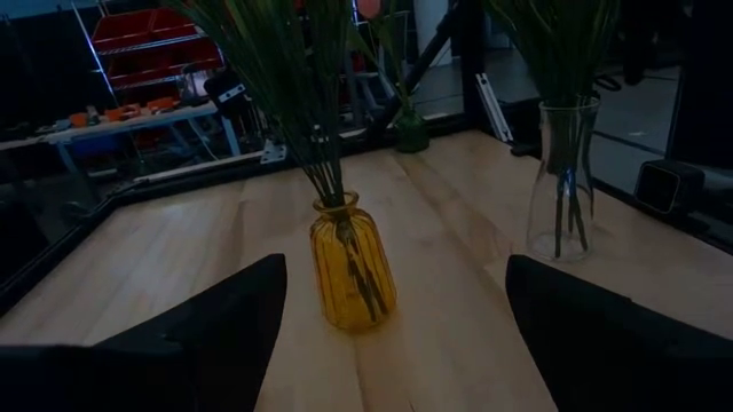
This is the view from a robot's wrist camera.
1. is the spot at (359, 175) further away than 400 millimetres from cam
Yes
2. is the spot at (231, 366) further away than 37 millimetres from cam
Yes
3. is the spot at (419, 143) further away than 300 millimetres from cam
Yes
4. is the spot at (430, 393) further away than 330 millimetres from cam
No
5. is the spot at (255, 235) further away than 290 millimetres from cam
Yes
